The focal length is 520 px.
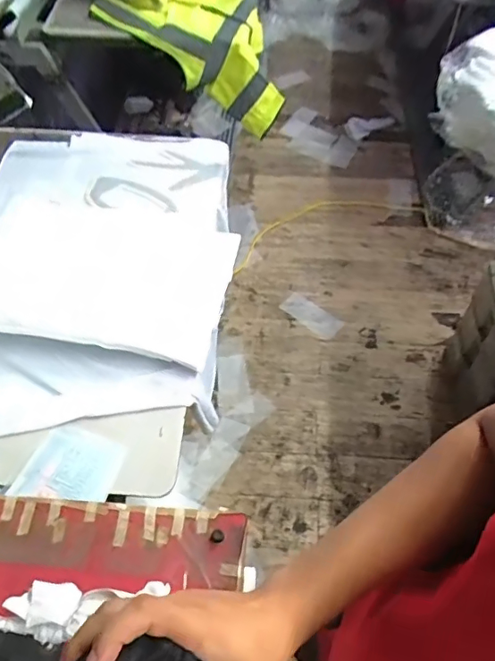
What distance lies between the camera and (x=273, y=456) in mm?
1606

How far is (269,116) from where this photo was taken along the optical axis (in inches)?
65.03

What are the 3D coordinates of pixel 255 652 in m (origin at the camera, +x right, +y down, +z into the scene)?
(0.005, 0.202, 0.299)

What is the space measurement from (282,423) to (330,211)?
1.07 metres

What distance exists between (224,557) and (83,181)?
2.921ft

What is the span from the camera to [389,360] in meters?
1.83

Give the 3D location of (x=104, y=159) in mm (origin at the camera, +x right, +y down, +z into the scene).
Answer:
(-307, -355, 1188)

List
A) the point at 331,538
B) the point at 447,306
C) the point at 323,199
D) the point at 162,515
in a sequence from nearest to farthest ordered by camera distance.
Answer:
the point at 331,538 < the point at 162,515 < the point at 447,306 < the point at 323,199

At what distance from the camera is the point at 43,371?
0.85m

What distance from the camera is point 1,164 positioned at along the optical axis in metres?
1.18

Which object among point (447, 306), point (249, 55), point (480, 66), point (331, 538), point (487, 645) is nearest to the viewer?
point (487, 645)

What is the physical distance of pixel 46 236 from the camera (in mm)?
1063

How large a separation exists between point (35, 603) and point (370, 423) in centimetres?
138.1

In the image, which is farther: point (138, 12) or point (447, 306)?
point (447, 306)

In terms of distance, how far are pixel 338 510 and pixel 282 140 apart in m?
1.80

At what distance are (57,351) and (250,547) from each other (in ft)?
2.78

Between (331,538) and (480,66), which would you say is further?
(480,66)

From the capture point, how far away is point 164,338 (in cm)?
104.0

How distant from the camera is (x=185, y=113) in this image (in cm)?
265.7

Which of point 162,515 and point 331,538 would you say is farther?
point 162,515

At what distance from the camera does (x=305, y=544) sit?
4.669 feet

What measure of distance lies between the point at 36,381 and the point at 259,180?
1.81 m

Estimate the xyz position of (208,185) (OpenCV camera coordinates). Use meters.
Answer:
(-0.083, -0.295, 1.161)
